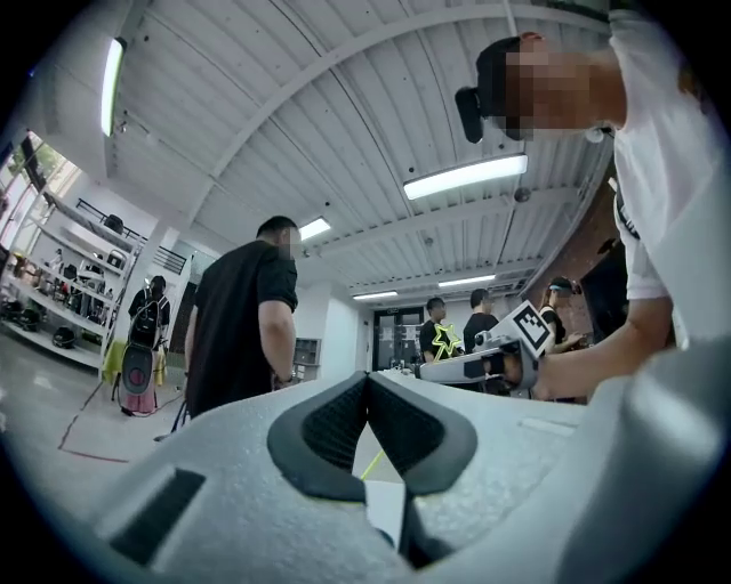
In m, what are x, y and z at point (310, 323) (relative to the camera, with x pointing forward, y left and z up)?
(4.273, 1.439, -0.854)

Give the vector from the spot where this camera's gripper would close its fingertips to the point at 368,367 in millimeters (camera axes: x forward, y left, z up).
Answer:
(4593, -57, -2184)

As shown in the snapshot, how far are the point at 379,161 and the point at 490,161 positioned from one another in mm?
1109

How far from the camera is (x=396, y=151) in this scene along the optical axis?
1.502 meters

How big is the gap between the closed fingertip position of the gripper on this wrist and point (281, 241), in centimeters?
72.8

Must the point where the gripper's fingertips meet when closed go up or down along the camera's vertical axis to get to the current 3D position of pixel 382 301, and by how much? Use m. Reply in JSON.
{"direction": "down", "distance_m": 0.276}

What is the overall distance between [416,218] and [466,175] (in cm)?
107.1

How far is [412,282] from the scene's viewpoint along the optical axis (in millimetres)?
4242

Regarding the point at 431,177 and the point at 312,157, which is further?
the point at 312,157

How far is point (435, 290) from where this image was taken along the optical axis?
4.524 m

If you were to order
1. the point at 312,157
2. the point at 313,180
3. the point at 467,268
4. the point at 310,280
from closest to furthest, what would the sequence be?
the point at 312,157, the point at 313,180, the point at 467,268, the point at 310,280

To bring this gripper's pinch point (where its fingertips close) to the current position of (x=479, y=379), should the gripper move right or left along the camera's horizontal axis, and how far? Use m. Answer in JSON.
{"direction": "right", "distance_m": 0.124}

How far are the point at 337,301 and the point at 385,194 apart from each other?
308.5cm

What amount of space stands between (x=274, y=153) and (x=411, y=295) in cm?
419.1

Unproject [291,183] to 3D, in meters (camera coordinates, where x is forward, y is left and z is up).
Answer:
(1.883, 0.941, 1.364)

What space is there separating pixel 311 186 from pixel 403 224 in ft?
4.534

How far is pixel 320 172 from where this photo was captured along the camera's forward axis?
1.762 m

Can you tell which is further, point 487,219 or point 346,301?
point 346,301

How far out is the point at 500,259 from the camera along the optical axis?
3249 millimetres

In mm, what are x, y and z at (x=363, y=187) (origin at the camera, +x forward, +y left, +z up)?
(1966, 29, 1285)

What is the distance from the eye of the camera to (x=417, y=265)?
3698 mm

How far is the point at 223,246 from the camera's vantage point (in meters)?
2.954

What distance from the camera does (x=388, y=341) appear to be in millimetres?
4781

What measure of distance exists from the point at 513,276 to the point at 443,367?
5.210 meters

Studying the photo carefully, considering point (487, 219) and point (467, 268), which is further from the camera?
point (467, 268)

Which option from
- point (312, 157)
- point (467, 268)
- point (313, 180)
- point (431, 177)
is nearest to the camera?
point (431, 177)

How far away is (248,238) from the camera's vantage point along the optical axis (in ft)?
9.699
